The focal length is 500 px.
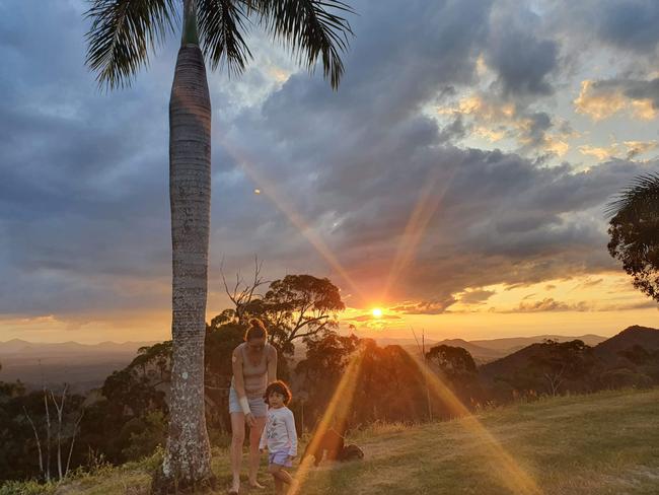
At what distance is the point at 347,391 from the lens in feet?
104

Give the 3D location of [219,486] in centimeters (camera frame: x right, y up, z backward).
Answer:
(-150, -325, -677)

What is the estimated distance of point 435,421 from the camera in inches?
535

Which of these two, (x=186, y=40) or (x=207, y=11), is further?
(x=207, y=11)

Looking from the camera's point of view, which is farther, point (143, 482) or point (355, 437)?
point (355, 437)

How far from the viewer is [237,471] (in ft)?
20.7

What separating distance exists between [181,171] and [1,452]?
2531 cm

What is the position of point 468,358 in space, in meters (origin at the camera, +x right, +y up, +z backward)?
(11.25, -8.96, -40.12)

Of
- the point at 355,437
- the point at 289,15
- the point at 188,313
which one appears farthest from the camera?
the point at 355,437

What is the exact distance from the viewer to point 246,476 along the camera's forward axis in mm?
7367

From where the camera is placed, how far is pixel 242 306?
23109 mm

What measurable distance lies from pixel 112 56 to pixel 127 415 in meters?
23.0

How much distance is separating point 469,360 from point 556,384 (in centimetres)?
732

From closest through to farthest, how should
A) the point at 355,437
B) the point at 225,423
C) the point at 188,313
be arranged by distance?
the point at 188,313
the point at 355,437
the point at 225,423

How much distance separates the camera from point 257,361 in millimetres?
6305

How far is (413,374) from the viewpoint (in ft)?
124

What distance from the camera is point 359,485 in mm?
6836

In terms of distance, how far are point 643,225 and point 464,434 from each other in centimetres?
1539

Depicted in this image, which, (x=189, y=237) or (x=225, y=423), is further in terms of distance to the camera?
(x=225, y=423)

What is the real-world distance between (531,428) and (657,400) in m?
5.64

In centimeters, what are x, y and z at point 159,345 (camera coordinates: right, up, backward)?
(-910, -524, -2664)

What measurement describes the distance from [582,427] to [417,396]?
2752cm

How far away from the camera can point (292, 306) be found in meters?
29.1
